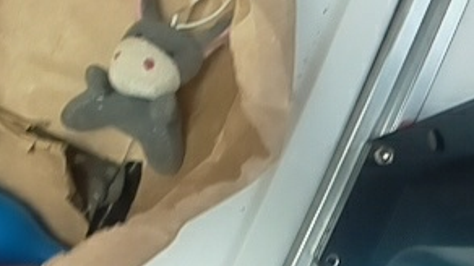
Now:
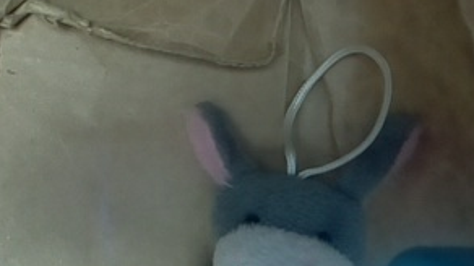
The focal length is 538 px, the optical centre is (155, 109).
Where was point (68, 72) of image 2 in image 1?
out of view
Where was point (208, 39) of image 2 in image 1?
out of view
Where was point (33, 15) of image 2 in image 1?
out of view
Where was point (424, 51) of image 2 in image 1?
out of view
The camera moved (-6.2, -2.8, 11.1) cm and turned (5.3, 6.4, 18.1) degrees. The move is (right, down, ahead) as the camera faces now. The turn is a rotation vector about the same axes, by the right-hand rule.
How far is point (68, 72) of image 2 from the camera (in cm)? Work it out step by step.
In image 1: out of view, so can't triangulate
Depth by eye ≈ 15.1 cm
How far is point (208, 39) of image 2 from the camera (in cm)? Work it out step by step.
In image 1: out of view, so can't triangulate
Depth by eye ≈ 15.1 cm
